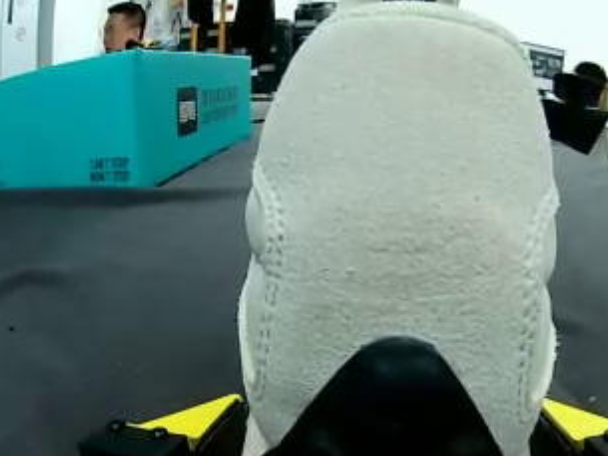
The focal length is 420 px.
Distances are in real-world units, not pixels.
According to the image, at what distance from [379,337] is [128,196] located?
366mm

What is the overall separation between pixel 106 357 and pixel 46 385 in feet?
0.104

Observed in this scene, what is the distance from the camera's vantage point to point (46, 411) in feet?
0.432

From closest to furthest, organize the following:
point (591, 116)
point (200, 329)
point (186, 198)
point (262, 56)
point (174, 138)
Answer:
point (200, 329), point (186, 198), point (174, 138), point (591, 116), point (262, 56)

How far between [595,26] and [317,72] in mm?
3620

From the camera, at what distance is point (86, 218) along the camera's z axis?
0.334 metres

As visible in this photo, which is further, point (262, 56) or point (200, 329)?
point (262, 56)

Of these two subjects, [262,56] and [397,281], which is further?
[262,56]

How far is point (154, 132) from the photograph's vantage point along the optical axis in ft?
1.341

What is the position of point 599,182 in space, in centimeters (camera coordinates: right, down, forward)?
(40.0, -6.9, 47.3)

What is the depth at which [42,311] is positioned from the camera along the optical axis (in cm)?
19.7

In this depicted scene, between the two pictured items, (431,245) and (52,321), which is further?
(52,321)

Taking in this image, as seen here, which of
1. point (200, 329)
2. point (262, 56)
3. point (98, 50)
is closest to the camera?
point (200, 329)

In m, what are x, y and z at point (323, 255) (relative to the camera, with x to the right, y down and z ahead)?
(0.003, 0.005, 0.070)

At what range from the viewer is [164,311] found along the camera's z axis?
20.2 cm

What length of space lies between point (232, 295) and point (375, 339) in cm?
16.0

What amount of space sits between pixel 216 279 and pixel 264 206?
0.166m

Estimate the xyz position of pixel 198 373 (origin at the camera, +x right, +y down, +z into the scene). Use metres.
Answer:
(-0.044, 0.057, 0.158)

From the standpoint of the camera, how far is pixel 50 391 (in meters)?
0.142

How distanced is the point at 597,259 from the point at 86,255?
0.355 meters

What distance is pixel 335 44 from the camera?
0.240ft

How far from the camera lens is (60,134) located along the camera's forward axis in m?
0.393

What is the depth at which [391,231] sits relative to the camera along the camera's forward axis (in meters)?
0.068
